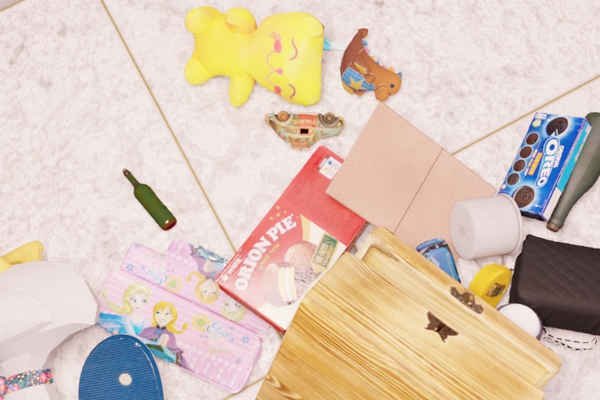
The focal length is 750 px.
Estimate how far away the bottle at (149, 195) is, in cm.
103.2
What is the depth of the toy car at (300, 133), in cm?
103.9
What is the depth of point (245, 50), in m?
0.991
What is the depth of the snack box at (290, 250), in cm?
99.9
